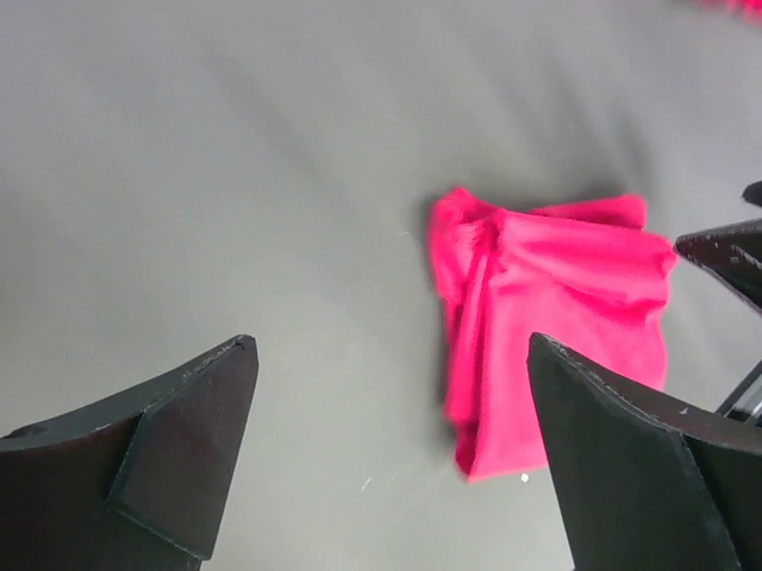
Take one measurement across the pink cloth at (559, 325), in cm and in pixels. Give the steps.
Real size: about 16.5 cm
Opposite edges: (447, 336), (658, 317)
Apparent size = sqrt((658 - 447)^2 + (336 - 317)^2) = 212 px
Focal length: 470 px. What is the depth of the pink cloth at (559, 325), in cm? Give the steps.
Depth = focal length * real size / apparent size = 470 * 16.5 / 212 = 36.6 cm
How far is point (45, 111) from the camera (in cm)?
26.1
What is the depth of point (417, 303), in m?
0.349
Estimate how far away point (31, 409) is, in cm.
27.8
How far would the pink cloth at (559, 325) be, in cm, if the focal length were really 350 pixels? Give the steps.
Depth = focal length * real size / apparent size = 350 * 16.5 / 212 = 27.2 cm
